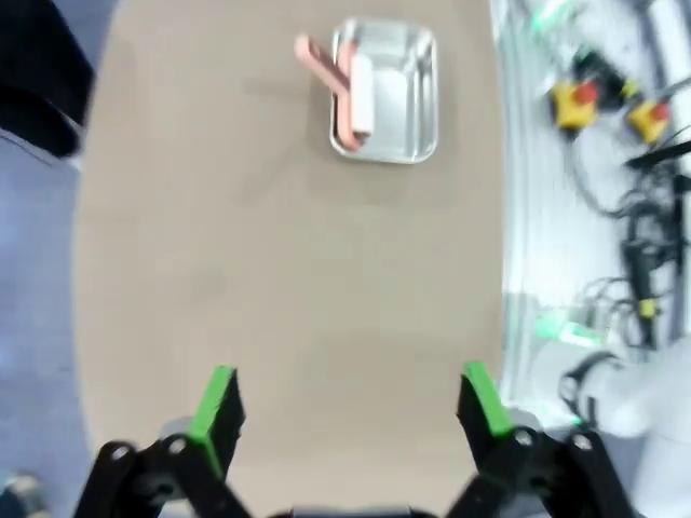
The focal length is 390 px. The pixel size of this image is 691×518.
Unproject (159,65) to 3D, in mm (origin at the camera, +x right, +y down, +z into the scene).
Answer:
(-261, -281, 461)

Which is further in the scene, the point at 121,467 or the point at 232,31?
the point at 232,31

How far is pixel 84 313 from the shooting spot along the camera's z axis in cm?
45.9

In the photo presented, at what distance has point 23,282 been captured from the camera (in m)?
1.233

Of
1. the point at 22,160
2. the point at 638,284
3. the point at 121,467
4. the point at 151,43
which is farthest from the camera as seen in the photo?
the point at 22,160

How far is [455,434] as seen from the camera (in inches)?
19.76

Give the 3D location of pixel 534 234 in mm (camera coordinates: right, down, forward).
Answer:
(346, -55, 657)

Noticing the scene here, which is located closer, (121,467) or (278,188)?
(121,467)

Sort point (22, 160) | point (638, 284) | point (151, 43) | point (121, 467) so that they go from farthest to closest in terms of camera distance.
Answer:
1. point (22, 160)
2. point (638, 284)
3. point (151, 43)
4. point (121, 467)

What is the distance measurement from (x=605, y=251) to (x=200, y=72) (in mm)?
784

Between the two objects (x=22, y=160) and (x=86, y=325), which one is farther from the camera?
(x=22, y=160)

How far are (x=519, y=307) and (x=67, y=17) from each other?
2.080m

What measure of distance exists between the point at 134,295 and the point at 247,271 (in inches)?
6.29

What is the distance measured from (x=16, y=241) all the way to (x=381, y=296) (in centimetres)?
159.7

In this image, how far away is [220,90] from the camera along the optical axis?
46.9 cm

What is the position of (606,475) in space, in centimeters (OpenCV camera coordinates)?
(6.5, 5.3, 7.2)

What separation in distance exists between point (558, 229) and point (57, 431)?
192.3 cm

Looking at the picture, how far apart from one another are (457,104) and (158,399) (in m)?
0.575

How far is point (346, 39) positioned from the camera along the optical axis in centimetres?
43.5

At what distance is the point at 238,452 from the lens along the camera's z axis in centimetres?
48.0

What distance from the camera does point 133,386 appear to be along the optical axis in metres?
0.467

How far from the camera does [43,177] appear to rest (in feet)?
4.024

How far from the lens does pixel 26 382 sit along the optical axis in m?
1.246
